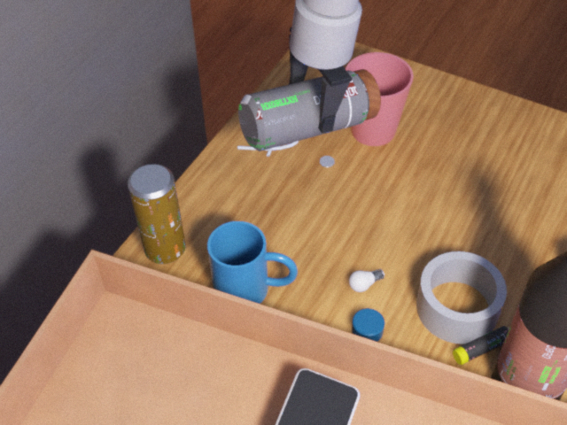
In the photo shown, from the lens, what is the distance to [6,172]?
116.1cm

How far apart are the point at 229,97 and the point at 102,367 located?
166.1 centimetres

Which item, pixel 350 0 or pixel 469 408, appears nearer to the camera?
pixel 350 0

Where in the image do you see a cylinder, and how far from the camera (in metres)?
[368,324], 0.927 metres

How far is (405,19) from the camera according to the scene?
2724 millimetres

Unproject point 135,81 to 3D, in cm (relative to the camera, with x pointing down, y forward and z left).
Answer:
(-22.2, 137.2, 25.1)

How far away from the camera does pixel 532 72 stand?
100.30 inches

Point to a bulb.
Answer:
[365, 279]

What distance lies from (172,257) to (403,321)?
0.293m

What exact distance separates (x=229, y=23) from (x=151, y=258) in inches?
73.10

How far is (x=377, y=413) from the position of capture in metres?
0.877

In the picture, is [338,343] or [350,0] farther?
[338,343]

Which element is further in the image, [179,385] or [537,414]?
[179,385]

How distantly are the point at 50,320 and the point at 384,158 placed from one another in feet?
1.654

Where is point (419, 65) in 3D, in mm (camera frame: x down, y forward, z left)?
(-226, 1244, -210)

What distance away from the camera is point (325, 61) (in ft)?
2.646

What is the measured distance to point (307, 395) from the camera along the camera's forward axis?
0.832 metres

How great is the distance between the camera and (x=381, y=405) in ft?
2.896

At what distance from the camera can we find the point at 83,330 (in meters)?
0.948
